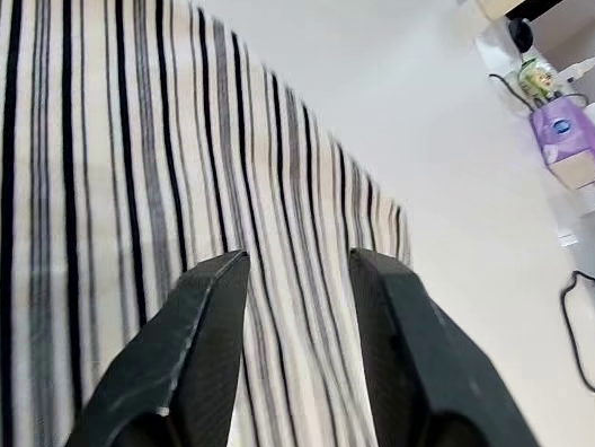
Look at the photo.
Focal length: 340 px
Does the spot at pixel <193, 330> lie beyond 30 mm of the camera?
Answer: yes
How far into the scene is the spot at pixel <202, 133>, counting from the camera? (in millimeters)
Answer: 175 mm
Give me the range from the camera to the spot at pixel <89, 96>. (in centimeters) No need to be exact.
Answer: 15 cm
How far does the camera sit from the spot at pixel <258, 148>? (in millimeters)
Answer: 193 mm
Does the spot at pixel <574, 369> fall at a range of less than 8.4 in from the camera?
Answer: no
